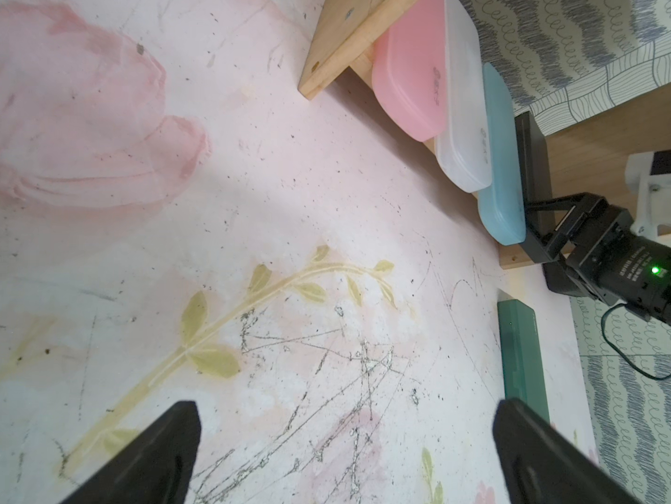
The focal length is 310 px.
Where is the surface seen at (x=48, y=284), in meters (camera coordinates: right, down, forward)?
(-0.126, 0.013, 0.144)

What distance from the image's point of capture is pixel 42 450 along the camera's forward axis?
0.134 meters

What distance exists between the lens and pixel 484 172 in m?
0.286

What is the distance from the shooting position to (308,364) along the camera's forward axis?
222 mm

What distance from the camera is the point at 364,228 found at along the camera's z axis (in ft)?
0.949

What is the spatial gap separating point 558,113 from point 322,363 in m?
0.624

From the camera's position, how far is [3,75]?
0.483 ft

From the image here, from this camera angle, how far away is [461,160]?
26.5 cm

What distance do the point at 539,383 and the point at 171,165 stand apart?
471mm

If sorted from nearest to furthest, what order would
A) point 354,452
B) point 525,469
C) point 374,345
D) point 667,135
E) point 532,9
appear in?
point 525,469 < point 354,452 < point 374,345 < point 667,135 < point 532,9

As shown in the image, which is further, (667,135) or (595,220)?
(667,135)

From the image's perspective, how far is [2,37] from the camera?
14.9 centimetres

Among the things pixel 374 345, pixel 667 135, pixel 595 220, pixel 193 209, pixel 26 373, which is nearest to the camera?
pixel 26 373

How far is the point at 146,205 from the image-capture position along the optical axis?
6.91 inches

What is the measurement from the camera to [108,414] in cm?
14.9

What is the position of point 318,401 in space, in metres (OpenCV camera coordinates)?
(-0.011, 0.096, 0.221)

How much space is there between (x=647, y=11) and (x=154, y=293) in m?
0.654

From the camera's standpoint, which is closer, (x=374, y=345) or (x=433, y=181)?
(x=374, y=345)

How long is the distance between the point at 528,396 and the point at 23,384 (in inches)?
17.58

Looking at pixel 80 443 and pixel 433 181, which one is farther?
pixel 433 181

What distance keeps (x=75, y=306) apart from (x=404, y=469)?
250 millimetres

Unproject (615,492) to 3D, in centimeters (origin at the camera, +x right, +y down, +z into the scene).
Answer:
(5.6, 4.5, 6.2)

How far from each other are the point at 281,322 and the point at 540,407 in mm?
371
